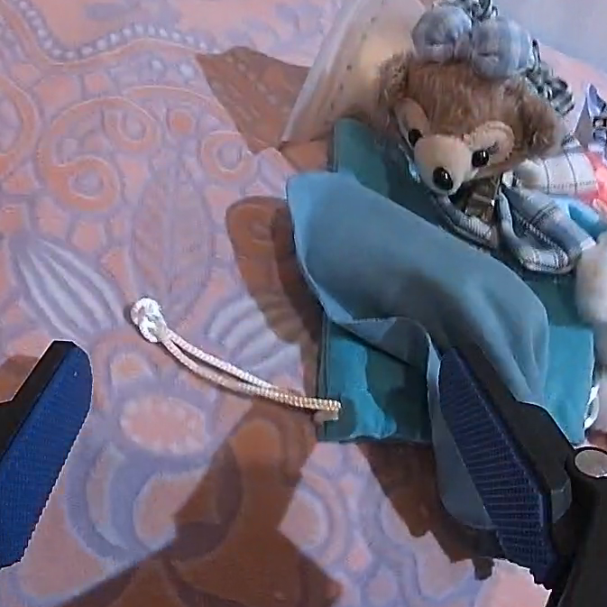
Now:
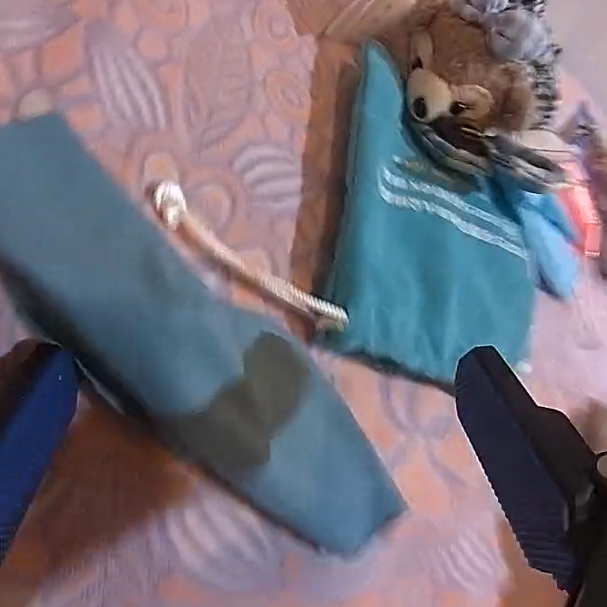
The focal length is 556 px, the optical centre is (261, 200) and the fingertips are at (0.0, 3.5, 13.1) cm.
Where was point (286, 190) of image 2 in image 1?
[276, 342]
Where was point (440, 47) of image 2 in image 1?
[430, 104]
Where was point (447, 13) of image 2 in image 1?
[417, 65]
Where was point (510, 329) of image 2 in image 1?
[553, 387]
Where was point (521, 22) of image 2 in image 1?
[496, 31]
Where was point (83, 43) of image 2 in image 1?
[11, 263]
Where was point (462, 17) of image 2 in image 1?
[435, 61]
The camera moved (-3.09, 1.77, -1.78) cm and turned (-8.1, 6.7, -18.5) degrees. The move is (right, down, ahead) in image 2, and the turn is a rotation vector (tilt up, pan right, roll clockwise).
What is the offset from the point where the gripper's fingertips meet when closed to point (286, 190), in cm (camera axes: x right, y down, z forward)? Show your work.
Same point in image 1: (276, 342)
Lens distortion: small
With the camera's turn undone = (276, 342) rotated by (8.1, -6.7, 18.5) degrees = (180, 250)
Parallax in x = 180 − 286 = -106 px
Pixels from centre = 180 − 261 = -81 px
Depth = (focal length × move right − pixels from centre × move ahead) ÷ parallax = (556 × (-3.09) − (-81) × (-1.78)) ÷ (-106) = (-1718.04 − 144.18) ÷ (-106) = -1862.22 ÷ (-106) = 17.6 cm
Right of the camera = (x − centre x) × depth ÷ focal length = (286 − 261) × 17.6 ÷ 556 = 0.8 cm
Down from the camera = (y − centre y) × depth ÷ focal length = (190 − 200) × 17.6 ÷ 556 = -0.3 cm
Offset = (right, down, depth) − fingertips = (0.8, -0.3, 17.6) − (0.0, 3.5, 13.1) = (0.8, -3.8, 4.5) cm
Between the fingers? no
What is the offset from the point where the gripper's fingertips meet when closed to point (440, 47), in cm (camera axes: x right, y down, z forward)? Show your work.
Same point in image 1: (430, 104)
Lens distortion: too large to triangulate
Depth ≈ 19.7 cm
Right of the camera ≈ 6.8 cm
Down from the camera ≈ -5.8 cm
Offset = (right, down, depth) − fingertips = (6.8, -5.8, 19.7) − (0.0, 3.5, 13.1) = (6.8, -9.3, 6.6) cm
Between the fingers? no
